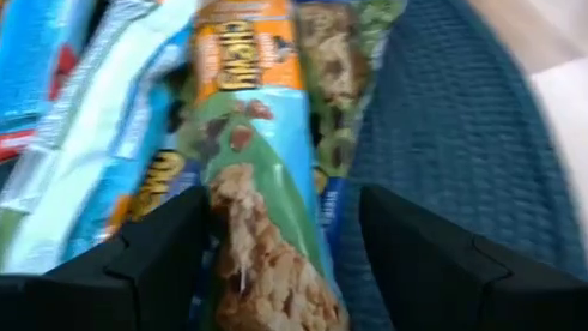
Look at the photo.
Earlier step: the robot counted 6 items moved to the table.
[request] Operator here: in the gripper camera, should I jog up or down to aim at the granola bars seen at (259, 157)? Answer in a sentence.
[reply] Pointing the TCP at the granola bars seen at (259, 157) means moving it in the image up.
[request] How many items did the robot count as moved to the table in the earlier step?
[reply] 6 items
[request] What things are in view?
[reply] Wrapped snack bars, a dark blue textured container or surface, black gripper fingers
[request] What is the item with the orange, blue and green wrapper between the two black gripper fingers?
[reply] It looks like a wrapped chewy granola bar.
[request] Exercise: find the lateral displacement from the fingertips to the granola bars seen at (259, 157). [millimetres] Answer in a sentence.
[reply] The left/right gap between the gripper fingers and the granola bars seen at (259, 157) measures 8 mm left.
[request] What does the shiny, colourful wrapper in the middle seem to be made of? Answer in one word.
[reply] Plastic
